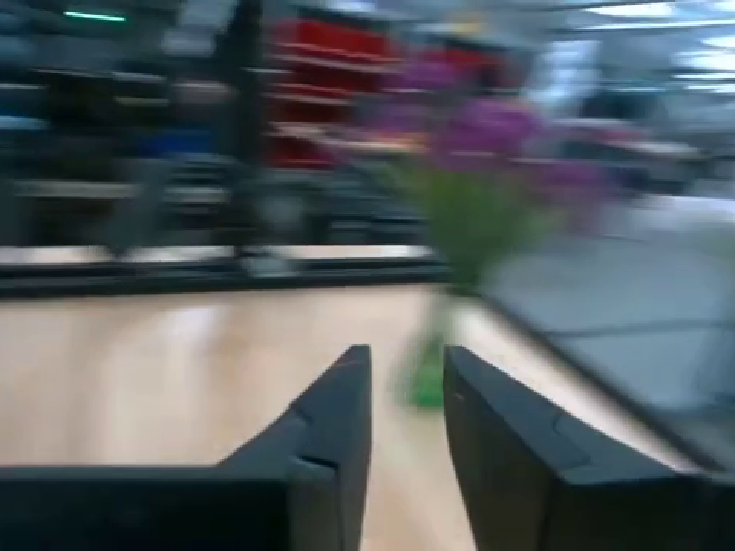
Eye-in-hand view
Along the camera's viewing axis, the surface at 507,427 is 7.1 cm out.
The actual distance between the surface at 173,487 and the surface at 193,317 is close to 63.1 cm.
The z-distance from the camera to the surface at 173,487 is 3.4 cm.
Of the surface at 193,317 and the surface at 146,365, the more distant from the viewpoint is the surface at 193,317.
Out of the surface at 457,253 and the surface at 248,524, the one further from the camera is the surface at 457,253.
In camera coordinates, the surface at 293,458 has a depth of 5.9 cm.
distance from the surface at 457,253 to the surface at 248,524 is roughly 45.2 cm
